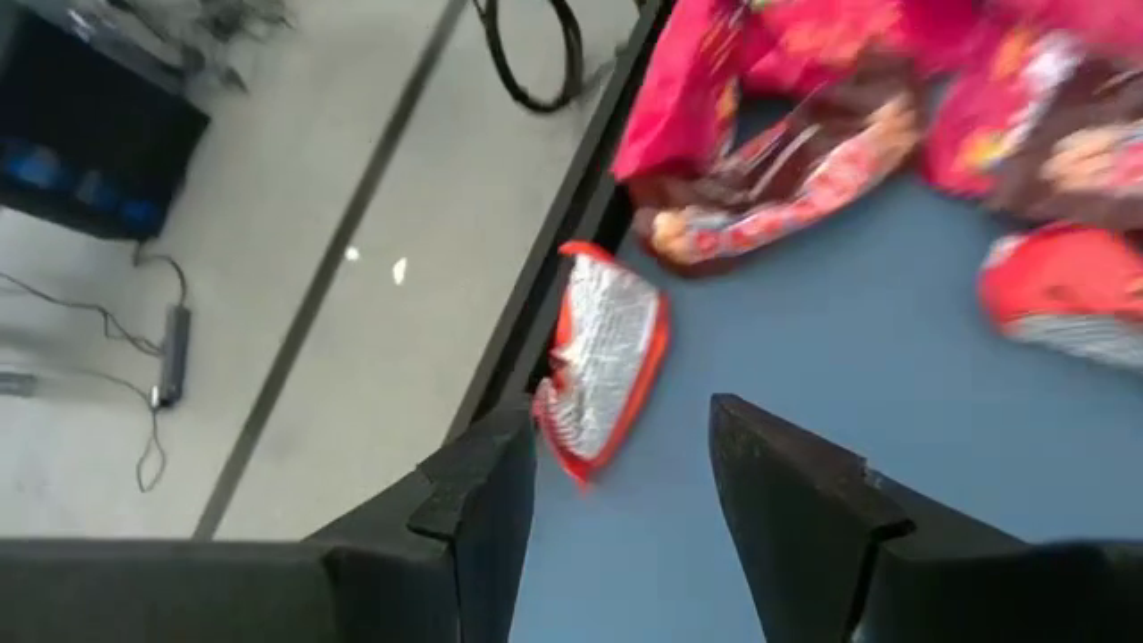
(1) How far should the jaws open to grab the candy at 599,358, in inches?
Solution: 1.2
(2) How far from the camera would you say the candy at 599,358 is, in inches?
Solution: 6.4
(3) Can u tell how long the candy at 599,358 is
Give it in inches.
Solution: 2.6
